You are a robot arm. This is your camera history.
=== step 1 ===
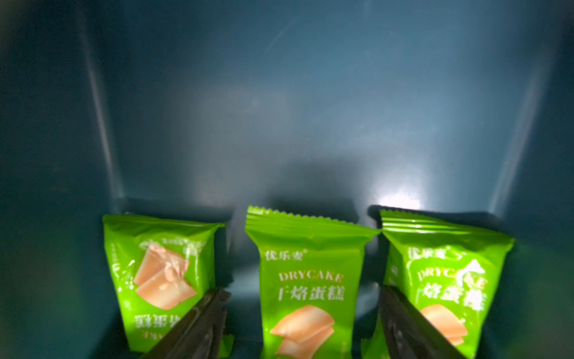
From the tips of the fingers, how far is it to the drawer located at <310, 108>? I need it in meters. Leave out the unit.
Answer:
0.080
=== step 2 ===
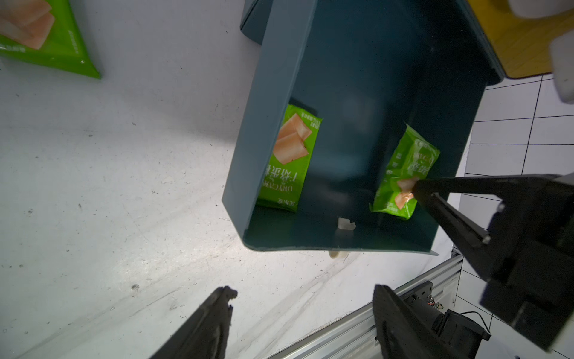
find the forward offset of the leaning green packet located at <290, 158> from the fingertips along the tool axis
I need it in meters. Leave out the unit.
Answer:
0.073
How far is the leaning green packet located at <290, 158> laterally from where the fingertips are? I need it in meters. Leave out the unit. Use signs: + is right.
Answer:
-0.003
